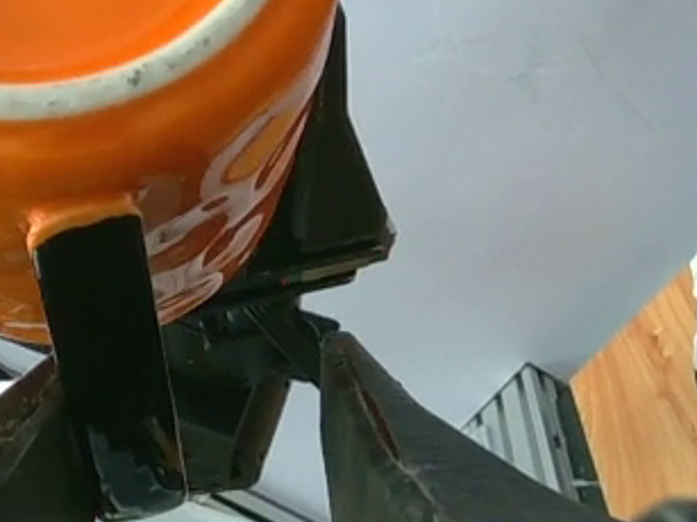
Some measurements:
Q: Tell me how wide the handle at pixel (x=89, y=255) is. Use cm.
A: 1.3
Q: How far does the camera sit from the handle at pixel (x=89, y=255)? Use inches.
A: 4.0
